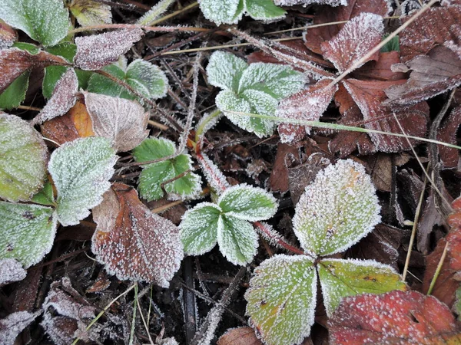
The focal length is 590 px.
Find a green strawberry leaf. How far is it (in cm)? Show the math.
Location: (336, 209)
Edge pixels: (308, 251), (364, 169)
Span in pixels = sqrt((364 - 308)^2 + (251 - 169)^2) = 99 px
Actual span: about 5.0 cm
Depth = focal length * actual span / span in pixels = 590 * 5.0 / 99 = 29.8 cm
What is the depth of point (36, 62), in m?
0.31
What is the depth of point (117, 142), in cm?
30.6
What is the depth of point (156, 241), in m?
0.30
